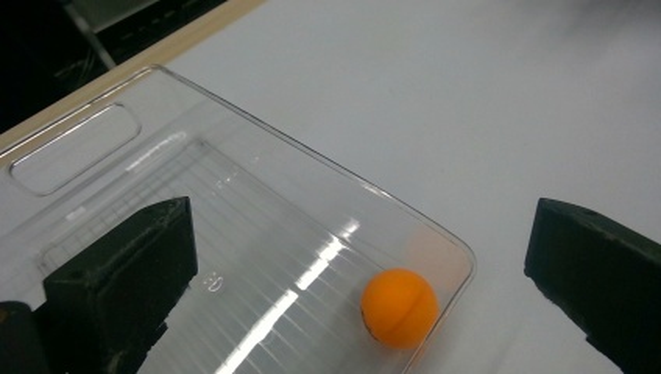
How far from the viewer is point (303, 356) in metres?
0.195

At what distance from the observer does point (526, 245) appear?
0.729 feet

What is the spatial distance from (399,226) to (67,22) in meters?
1.690

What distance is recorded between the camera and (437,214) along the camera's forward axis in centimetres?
24.3

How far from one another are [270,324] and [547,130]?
26.2cm

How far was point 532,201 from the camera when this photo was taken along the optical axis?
0.241 meters

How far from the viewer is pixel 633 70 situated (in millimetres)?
306

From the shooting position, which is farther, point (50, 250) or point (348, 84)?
point (348, 84)

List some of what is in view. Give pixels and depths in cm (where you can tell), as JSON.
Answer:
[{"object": "orange ball", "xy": [399, 307], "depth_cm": 16.2}, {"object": "clear tray", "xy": [234, 117]}]

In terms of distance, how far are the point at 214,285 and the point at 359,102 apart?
0.667 ft

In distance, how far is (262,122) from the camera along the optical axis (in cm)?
30.9

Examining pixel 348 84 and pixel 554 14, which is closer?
pixel 348 84

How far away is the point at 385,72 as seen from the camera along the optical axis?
34.2 centimetres

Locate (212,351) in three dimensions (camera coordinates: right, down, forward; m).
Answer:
(-0.070, 0.098, 0.201)

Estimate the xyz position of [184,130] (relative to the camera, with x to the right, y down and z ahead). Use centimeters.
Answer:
(-13.9, -5.5, 32.2)

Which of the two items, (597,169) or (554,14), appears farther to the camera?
(554,14)

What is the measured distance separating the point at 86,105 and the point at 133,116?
11.7cm

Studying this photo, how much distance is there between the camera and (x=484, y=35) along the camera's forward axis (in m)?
0.363
